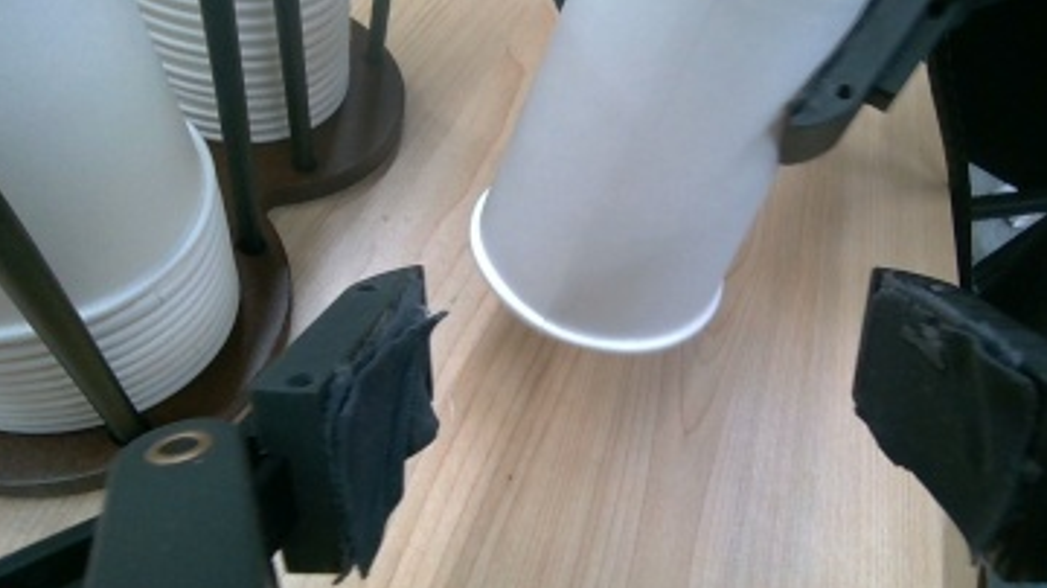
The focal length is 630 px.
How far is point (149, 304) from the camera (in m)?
0.137
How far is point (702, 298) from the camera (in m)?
0.166
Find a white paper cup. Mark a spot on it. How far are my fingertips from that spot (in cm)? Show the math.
Where the fingertips would meet: at (635, 342), depth ≈ 11.4 cm
White paper cup: at (696, 36), depth ≈ 11.6 cm
Forward = object depth − fingertip depth = 11.6 − 11.4 = 0.2 cm
Right of the fingertips ≈ 1.2 cm
Down from the fingertips ≈ -5.6 cm
Total distance = √(forward² + right² + down²) = √(0.2² + 1.2² + (-5.6)²) = 5.7 cm
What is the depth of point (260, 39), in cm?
18.6
